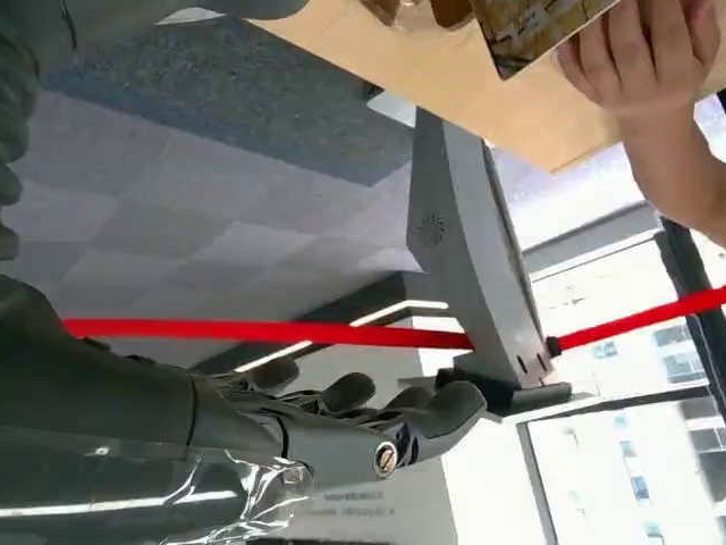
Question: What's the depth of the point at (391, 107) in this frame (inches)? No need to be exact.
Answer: It's 64 inches away.

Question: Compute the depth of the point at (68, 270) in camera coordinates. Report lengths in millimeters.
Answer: I'd estimate 2433 millimeters.

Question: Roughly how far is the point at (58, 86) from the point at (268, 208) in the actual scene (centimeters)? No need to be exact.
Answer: Close to 101 centimeters.

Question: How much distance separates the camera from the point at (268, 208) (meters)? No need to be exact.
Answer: The depth is 2.22 meters.

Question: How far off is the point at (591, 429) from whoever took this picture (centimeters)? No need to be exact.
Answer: Looks like 360 centimeters.

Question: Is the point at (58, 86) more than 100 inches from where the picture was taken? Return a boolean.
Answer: False

